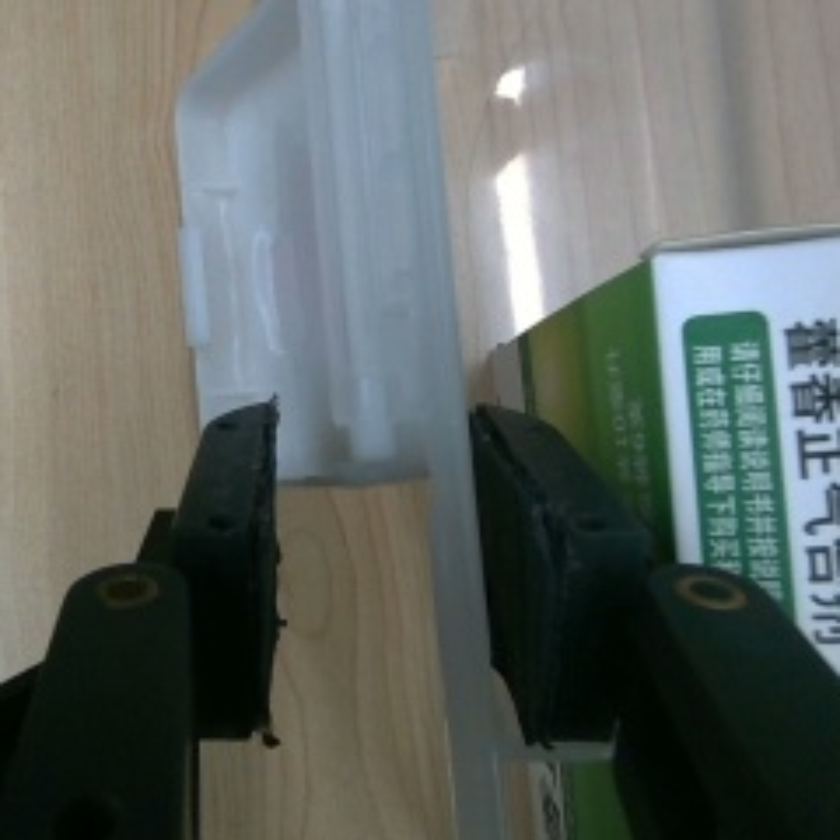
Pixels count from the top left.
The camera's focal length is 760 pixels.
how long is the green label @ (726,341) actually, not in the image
27 mm

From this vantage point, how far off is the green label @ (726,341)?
79 mm

